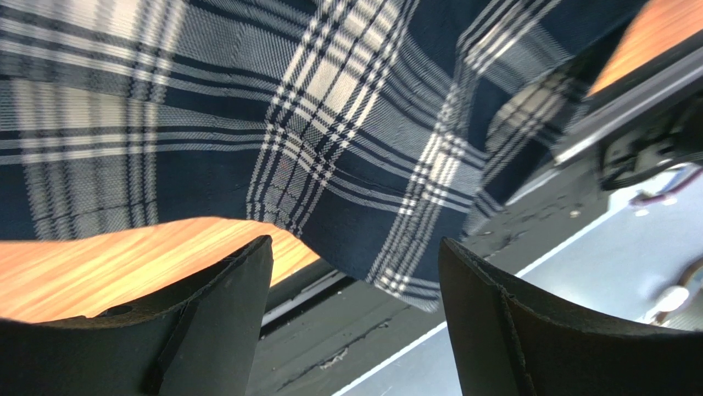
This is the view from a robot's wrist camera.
Advance the TCP 4 in along its approach direction: would it remain short of the plaid cloth @ column 213, row 72? Write 1 for yes and 0 for no.
0
Must the jaws be moved left so they line up with the plaid cloth @ column 213, row 72? Write 1 for yes and 0 for no.
1
